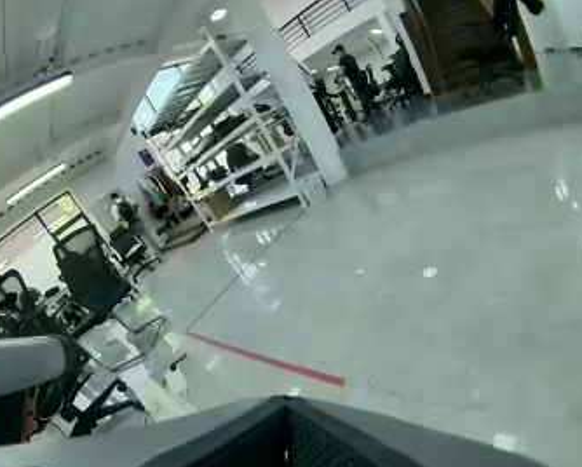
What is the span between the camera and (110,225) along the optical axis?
505.2cm

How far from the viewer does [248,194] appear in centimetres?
382.7

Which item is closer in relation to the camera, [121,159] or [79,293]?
[79,293]

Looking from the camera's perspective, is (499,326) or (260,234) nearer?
(499,326)

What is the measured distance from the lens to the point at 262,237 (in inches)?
99.77

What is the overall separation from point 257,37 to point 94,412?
129.56 inches

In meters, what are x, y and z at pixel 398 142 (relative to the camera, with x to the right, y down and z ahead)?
(1.012, -0.889, 2.402)

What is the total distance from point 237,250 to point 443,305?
2.087 metres

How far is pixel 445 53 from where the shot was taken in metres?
3.608

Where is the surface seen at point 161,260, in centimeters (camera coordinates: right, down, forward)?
(-247.1, 46.9, 468.9)

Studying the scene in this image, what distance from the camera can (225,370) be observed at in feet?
3.501

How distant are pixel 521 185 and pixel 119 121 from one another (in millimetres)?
5739

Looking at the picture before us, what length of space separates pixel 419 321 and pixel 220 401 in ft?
2.690

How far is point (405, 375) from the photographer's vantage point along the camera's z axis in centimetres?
65.3

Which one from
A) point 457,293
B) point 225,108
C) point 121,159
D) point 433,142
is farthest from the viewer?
point 121,159

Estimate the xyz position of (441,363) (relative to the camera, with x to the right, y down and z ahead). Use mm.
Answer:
(429, 354, 625)

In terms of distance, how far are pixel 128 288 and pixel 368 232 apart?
1.787 metres

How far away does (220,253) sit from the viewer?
2.837m

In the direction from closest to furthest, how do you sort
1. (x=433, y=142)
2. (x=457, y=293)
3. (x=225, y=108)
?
(x=457, y=293), (x=433, y=142), (x=225, y=108)

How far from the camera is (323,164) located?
9.335 ft

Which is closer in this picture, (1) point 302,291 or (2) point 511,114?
(1) point 302,291

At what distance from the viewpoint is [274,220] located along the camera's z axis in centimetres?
282.7

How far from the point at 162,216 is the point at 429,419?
6.370 m
